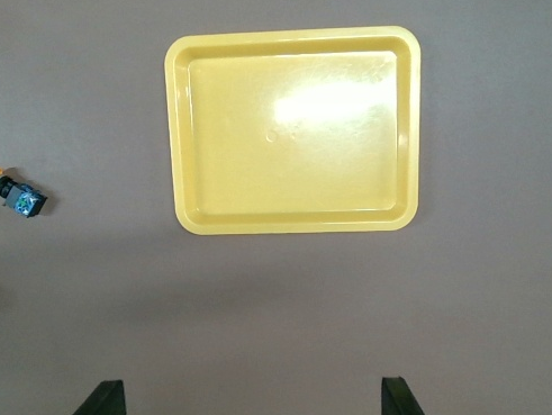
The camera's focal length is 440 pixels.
**Question:** Checking: how far is the spot at pixel (209, 254) from my camera right now?
**Answer:** About 25.2 inches

**Question:** What's the as-the-crow-flies distance from the spot at pixel (530, 199) to the spot at pixel (244, 321)?
**Answer:** About 17.5 inches

**Question:** Camera-to-spot at pixel (530, 199) range?
**Answer:** About 23.5 inches

**Question:** Say the depth of the spot at pixel (50, 223).
**Answer:** About 25.7 inches

